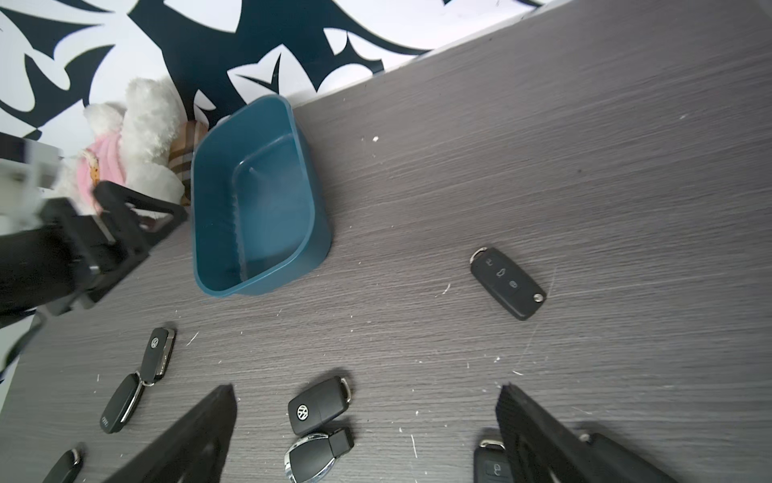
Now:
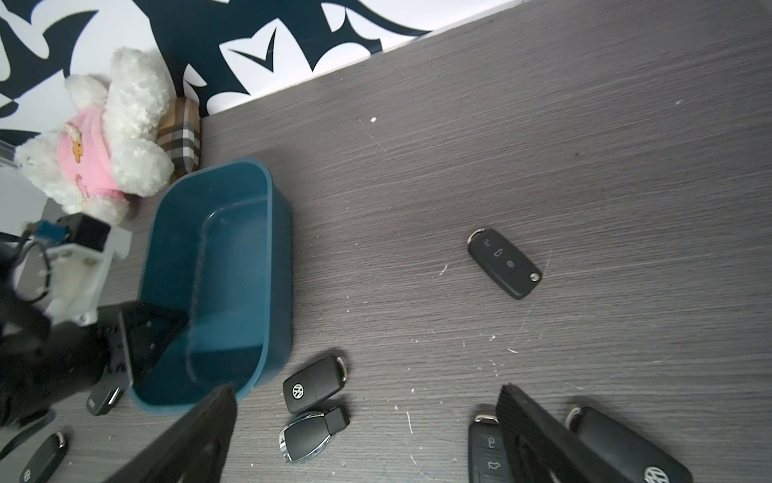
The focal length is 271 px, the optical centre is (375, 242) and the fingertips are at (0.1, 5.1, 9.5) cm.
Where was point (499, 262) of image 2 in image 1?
[502, 282]
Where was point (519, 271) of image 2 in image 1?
[522, 291]
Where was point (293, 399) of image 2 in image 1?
[298, 421]
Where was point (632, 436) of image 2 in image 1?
[644, 465]
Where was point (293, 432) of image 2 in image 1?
[298, 454]
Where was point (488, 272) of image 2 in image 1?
[491, 292]
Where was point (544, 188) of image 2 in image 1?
[547, 206]
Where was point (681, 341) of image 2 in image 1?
[694, 365]
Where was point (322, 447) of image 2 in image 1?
[327, 470]
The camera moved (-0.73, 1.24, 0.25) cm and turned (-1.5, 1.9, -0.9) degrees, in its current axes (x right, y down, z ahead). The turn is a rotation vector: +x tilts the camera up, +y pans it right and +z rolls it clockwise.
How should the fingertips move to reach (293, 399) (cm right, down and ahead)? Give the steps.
In image 1: (298, 421)
Lens distortion: small, but non-square pixels can throw off triangulation
Depth by eye ≈ 27.3 cm
Right of the camera ≈ -8.2 cm
Down from the camera ≈ 14.8 cm
Offset = (right, down, depth) − fingertips = (-8.2, 14.8, 27.3) − (0.1, 5.1, 9.5) = (-8.3, 9.7, 17.8) cm
Is that point where the fingertips would close? no
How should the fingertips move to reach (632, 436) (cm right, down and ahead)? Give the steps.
In image 1: (644, 465)
Lens distortion: small, but non-square pixels can throw off triangulation
Depth by eye ≈ 19.2 cm
Right of the camera ≈ 18.3 cm
Down from the camera ≈ 12.9 cm
Offset = (right, down, depth) − fingertips = (18.3, 12.9, 19.2) − (0.1, 5.1, 9.5) = (18.2, 7.8, 9.7) cm
Is that point where the fingertips would close? no
